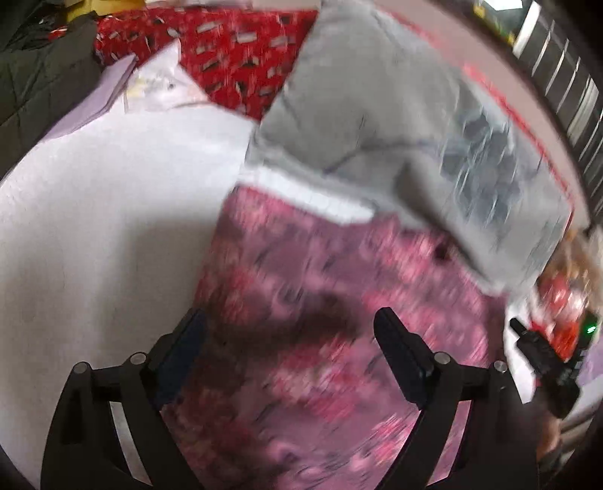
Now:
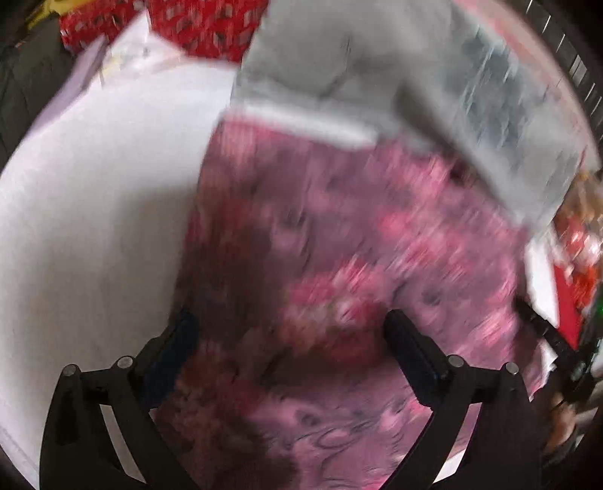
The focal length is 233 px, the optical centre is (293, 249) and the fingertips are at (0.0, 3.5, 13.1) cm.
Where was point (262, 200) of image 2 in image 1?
[268, 268]
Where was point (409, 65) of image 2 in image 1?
[412, 150]
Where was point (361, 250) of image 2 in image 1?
[344, 328]
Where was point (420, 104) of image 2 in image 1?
[417, 187]
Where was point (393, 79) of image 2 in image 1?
[395, 162]
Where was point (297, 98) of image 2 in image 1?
[305, 171]
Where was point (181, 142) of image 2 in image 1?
[196, 187]
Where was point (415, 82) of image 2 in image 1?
[415, 166]
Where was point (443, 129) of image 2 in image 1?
[435, 209]
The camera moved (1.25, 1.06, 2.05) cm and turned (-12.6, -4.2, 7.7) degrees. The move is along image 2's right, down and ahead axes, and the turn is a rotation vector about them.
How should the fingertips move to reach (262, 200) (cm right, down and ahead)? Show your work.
In image 1: (268, 268)
Lens distortion: small
With the camera's turn undone = (268, 268) rotated by (12.6, 4.2, -7.7) degrees = (284, 219)
Shift in x = 284 - 262 = 22 px
Pixels from centre = 284 - 293 = -9 px
Depth = (focal length * move right - pixels from centre * move ahead) / shift = (233 * 1.25 - (-9) * 2.05) / 22 = (291.25 - (-18.45)) / 22 = 309.7 / 22 = 14.1 cm
Right of the camera = (x - centre x) * depth / focal length = (262 - 293) * 14.1 / 233 = -1.9 cm
Down from the camera = (y - centre y) * depth / focal length = (200 - 249) * 14.1 / 233 = -3.0 cm
Offset = (right, down, depth) - fingertips = (-1.9, -3.0, 14.1) - (0.0, 3.5, 13.1) = (-1.9, -6.5, 1.0) cm
If I closed now, would that point be between the fingertips? no
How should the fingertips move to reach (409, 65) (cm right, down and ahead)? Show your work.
In image 1: (412, 150)
Lens distortion: too large to triangulate
Estimated depth: about 14.2 cm
Right of the camera: about 10.6 cm
Down from the camera: about -16.7 cm
Offset = (right, down, depth) - fingertips = (10.6, -16.7, 14.2) - (0.0, 3.5, 13.1) = (10.6, -20.2, 1.1) cm
If I closed now, would that point be between the fingertips? no
